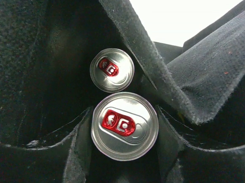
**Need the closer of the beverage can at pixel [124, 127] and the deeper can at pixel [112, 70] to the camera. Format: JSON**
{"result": "beverage can"}

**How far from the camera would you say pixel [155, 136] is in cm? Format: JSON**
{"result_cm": 12.1}

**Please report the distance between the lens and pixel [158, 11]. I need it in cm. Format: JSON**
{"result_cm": 31.8}

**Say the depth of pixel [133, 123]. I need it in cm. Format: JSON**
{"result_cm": 12.2}

